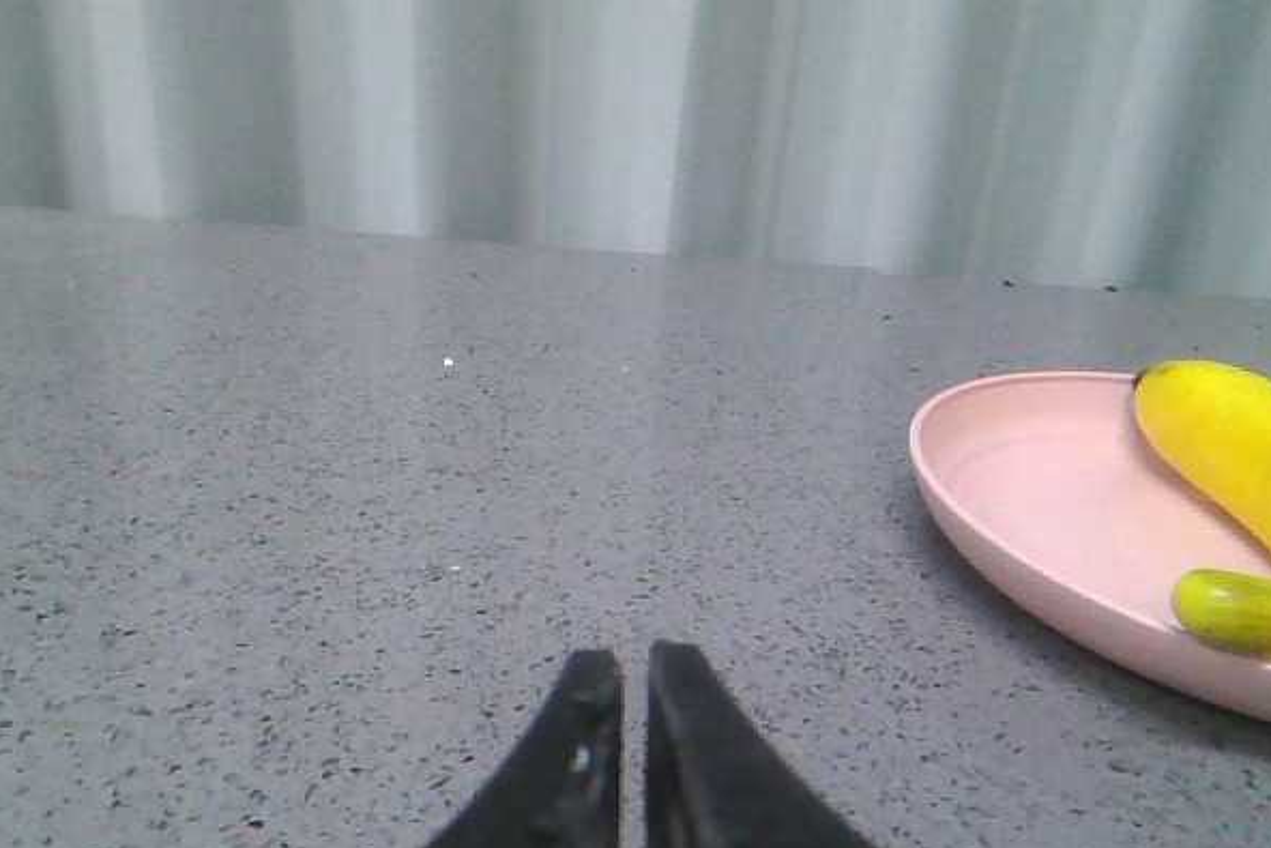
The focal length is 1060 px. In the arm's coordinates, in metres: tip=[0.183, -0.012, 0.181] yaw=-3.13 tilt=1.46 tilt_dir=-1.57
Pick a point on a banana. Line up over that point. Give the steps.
Banana: at (1239, 434)
Spot straight below the gripper: below the image
Error right in the image ≈ 0.197 m
Error up in the image ≈ 0.209 m
Image right, in the arm's axes = (cos(yaw), sin(yaw)) = (cos(-3.13), sin(-3.13)) = (-1.000, -0.012)
Image up, in the arm's axes = (-sin(yaw), cos(yaw)) = (0.012, -1.000)
Move = error right × image right + error up × image up = 0.197 × (-1.000, -0.012) + 0.209 × (0.012, -1.000) = (-0.194, -0.211) m
New position = tip + move = (0.183, -0.012) + (-0.194, -0.211) = (-0.011, -0.223) m
Distance to move = √((-0.194)² + (-0.211)²) = 0.287 m
Lined up to begin with (within 0.02 m)? 0.287 ≥ 0.02, so no
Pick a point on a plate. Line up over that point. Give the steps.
Plate: at (1044, 484)
Spot straight below the gripper: below the image
Error right in the image ≈ 0.154 m
Error up in the image ≈ 0.229 m
Image right, in the arm's axes = (cos(yaw), sin(yaw)) = (cos(-3.13), sin(-3.13)) = (-1.000, -0.012)
Image up, in the arm's axes = (-sin(yaw), cos(yaw)) = (0.012, -1.000)
Move = error right × image right + error up × image up = 0.154 × (-1.000, -0.012) + 0.229 × (0.012, -1.000) = (-0.151, -0.231) m
New position = tip + move = (0.183, -0.012) + (-0.151, -0.231) = (0.032, -0.243) m
Distance to move = √((-0.151)² + (-0.231)²) = 0.276 m
Lined up to begin with (within 0.02 m)? 0.276 ≥ 0.02, so no
